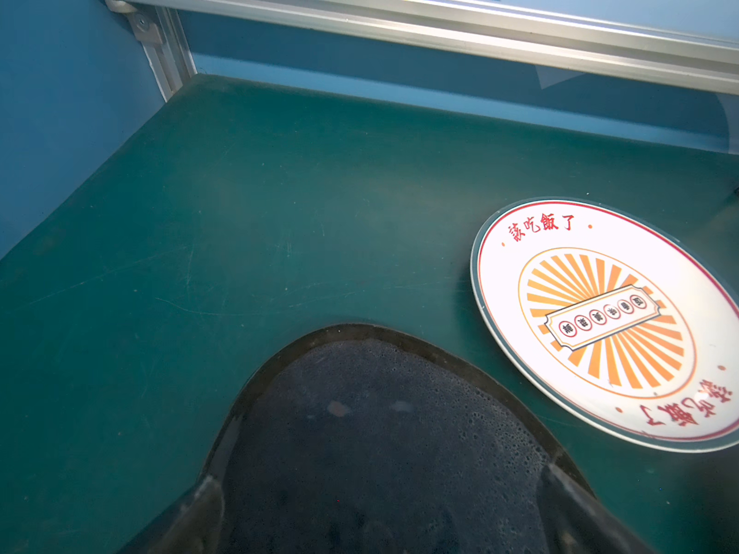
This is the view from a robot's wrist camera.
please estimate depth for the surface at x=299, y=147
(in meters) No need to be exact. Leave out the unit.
0.31
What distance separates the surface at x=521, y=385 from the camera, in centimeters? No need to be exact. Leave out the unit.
18
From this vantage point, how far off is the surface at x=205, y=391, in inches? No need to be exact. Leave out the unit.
6
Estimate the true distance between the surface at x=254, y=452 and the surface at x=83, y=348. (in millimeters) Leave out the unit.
120
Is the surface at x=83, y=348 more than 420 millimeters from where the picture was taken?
No
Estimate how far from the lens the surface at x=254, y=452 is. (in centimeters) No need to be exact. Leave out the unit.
13
